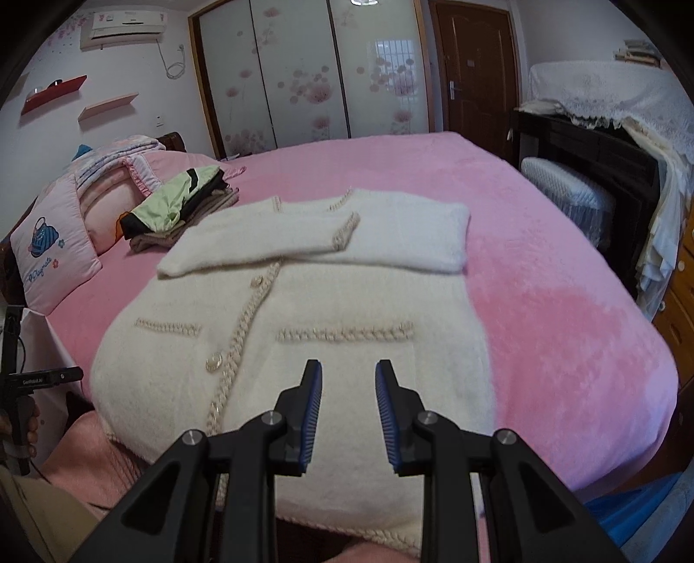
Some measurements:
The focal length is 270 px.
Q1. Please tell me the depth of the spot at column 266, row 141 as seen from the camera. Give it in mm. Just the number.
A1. 2186

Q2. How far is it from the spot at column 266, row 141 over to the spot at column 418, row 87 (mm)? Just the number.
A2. 1504

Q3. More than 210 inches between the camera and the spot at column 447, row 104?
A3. no

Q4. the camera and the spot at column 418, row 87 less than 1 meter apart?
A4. no

